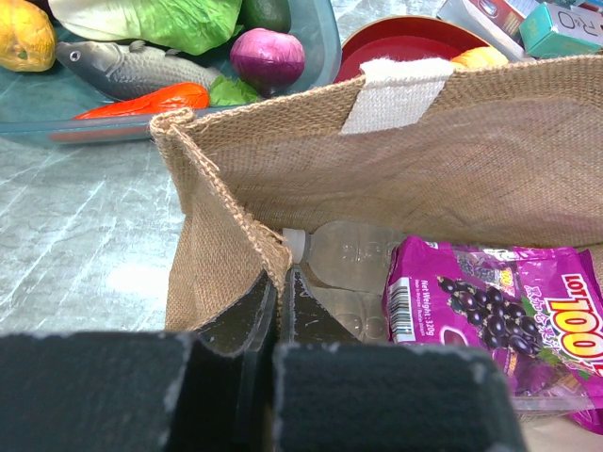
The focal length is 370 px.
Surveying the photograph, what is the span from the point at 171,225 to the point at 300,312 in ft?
0.944

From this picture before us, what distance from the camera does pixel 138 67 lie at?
343 mm

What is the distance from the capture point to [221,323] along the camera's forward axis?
86 millimetres

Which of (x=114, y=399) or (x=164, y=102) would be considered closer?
(x=114, y=399)

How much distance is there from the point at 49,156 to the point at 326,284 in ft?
0.945

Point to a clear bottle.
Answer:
[349, 255]

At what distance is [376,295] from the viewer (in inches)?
13.18

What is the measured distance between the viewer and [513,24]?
0.491m

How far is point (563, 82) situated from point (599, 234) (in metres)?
0.166

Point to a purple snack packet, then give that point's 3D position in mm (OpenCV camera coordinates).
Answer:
(490, 312), at (136, 60, 263)

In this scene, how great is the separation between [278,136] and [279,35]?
0.265 meters

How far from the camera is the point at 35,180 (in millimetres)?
338

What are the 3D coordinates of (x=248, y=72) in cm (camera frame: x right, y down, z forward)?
(-5.3, -15.8, 37.3)

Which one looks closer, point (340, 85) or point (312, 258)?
point (340, 85)

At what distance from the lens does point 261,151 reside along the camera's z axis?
6.28 inches

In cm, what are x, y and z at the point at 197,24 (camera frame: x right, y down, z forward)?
(-9.7, -19.2, 34.5)

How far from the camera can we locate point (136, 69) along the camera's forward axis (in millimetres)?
343

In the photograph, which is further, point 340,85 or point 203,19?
point 203,19

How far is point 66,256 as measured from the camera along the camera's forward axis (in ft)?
1.069
